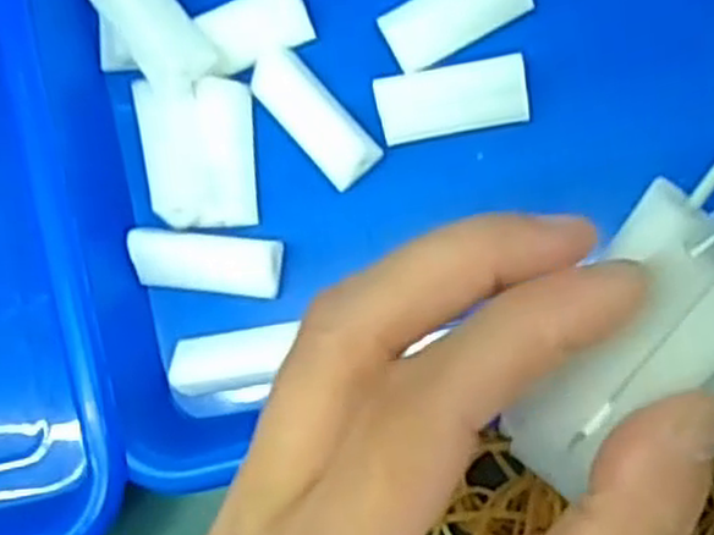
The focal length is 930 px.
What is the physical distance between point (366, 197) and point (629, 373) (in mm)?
149

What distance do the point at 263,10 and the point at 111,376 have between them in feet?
0.400

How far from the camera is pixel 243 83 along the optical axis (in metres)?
0.307

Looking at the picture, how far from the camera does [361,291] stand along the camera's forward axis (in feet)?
0.515

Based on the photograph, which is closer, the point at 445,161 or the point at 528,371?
the point at 528,371

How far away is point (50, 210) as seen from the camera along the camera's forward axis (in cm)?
28.8

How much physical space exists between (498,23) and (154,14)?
0.343 ft

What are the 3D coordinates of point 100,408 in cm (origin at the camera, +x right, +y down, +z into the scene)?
(-7.6, 4.3, 28.0)

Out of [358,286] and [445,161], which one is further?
[445,161]

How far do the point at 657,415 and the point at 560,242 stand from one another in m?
0.034

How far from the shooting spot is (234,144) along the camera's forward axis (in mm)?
304

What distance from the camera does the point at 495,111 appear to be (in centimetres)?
28.8

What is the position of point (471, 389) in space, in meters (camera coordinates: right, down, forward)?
(0.018, 0.019, 0.141)

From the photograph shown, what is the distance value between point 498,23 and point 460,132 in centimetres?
3.5

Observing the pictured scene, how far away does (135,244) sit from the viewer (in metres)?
0.298

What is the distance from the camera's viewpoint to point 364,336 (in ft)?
0.504

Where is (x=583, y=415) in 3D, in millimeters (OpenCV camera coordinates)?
(43, 28, 169)

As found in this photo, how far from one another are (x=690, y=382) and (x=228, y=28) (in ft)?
0.634

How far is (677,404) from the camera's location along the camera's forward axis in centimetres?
15.1

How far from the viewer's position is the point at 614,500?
0.152m
